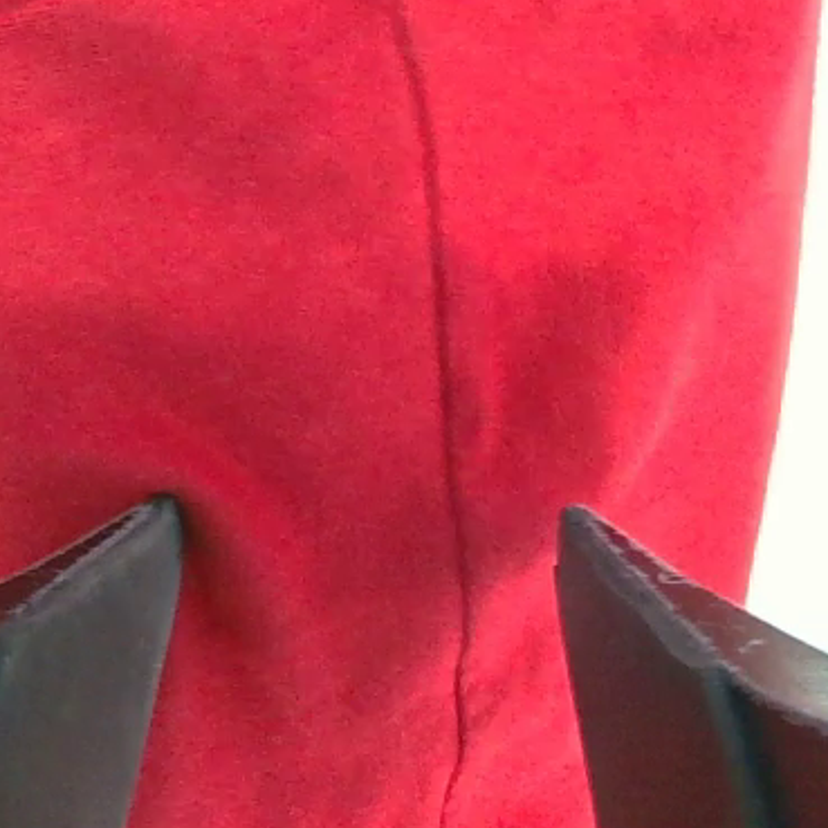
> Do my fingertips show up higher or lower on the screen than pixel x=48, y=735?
higher
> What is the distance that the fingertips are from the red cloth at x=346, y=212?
0.052 meters
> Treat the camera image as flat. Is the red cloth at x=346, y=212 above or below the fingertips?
above
